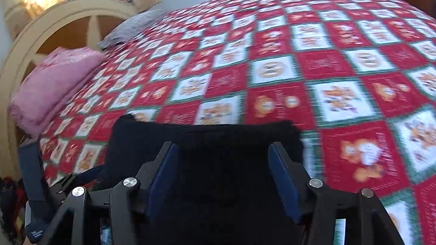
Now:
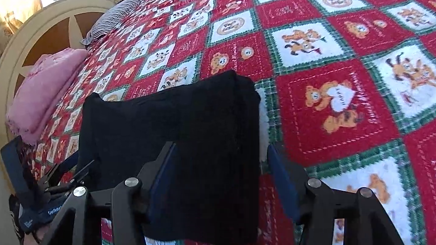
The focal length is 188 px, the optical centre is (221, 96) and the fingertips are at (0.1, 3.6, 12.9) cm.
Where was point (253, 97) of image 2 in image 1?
[301, 147]
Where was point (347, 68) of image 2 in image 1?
[376, 128]
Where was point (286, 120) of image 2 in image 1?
[326, 168]
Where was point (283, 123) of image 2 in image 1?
[323, 171]
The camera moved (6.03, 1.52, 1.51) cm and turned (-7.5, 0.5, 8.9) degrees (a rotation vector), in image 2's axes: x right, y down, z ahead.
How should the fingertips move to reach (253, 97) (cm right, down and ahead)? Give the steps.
In image 1: (301, 147)
Lens distortion: too large to triangulate
Depth ≈ 17.3 cm
Right of the camera = (x - centre x) × depth / focal length = (253 - 221) × 17.3 / 188 = 2.9 cm
Down from the camera = (y - centre y) × depth / focal length = (97 - 96) × 17.3 / 188 = 0.1 cm
From the fingertips = (right, down, depth) - fingertips = (2.9, 0.1, 17.3) - (0.1, 3.6, 12.9) = (2.8, -3.5, 4.4) cm
Is that point where the fingertips would close? no
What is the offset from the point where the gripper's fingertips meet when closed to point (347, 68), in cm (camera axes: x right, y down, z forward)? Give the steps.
In image 1: (376, 128)
Lens distortion: too large to triangulate
Depth ≈ 15.3 cm
Right of the camera ≈ 12.4 cm
Down from the camera ≈ -2.7 cm
From the fingertips = (right, down, depth) - fingertips = (12.4, -2.7, 15.3) - (0.1, 3.6, 12.9) = (12.3, -6.3, 2.4) cm
Is that point where the fingertips would close? no
